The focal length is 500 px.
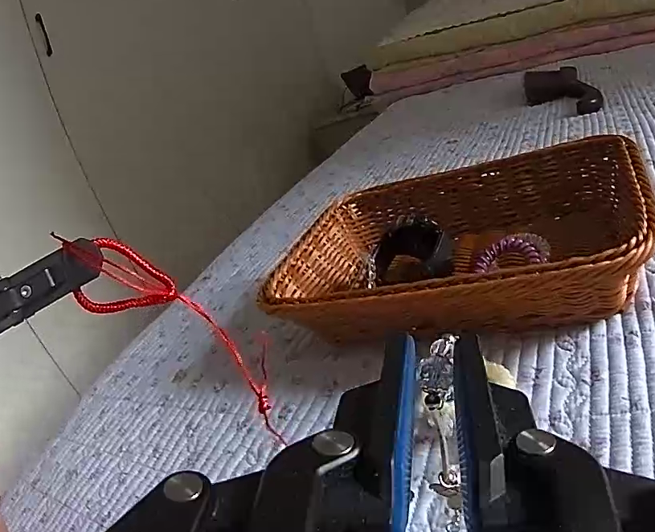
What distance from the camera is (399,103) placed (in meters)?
1.21

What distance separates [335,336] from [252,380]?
0.08 metres

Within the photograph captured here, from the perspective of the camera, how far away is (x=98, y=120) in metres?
1.23

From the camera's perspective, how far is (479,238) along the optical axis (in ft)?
1.36

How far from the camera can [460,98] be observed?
0.99m

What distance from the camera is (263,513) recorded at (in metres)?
0.07

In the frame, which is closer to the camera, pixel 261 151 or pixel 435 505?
pixel 435 505

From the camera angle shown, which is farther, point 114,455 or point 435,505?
point 114,455

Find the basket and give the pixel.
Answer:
(629, 240)

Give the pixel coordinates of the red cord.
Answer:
(140,282)

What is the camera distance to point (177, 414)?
399 mm

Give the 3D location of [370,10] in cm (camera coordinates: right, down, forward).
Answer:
(14.9, -108.4, 190.9)

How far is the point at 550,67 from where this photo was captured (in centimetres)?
98.4

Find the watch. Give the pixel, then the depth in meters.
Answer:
[416,248], 0.389 meters

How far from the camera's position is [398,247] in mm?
398

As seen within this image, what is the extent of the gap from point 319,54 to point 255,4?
1.393 feet

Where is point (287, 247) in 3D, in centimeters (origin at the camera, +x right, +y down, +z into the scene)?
(-5.1, -2.3, 62.8)

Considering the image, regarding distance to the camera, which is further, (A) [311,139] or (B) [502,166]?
(A) [311,139]

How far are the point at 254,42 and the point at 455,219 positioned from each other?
1.60 meters

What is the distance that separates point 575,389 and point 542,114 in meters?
0.58
